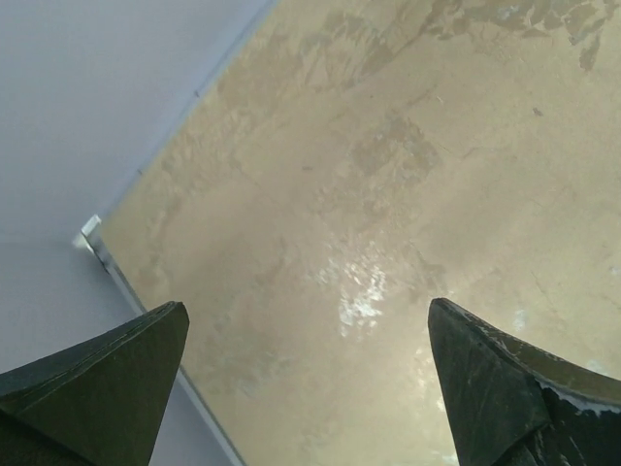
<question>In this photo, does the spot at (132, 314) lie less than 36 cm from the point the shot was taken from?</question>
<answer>no</answer>
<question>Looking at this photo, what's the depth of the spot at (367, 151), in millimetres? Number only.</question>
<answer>446</answer>
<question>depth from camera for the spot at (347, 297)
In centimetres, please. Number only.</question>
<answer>43.7</answer>
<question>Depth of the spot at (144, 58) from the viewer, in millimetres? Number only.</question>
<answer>497</answer>
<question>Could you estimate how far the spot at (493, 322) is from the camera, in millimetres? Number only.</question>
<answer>374</answer>
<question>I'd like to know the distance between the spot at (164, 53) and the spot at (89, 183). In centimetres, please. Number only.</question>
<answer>20.5</answer>
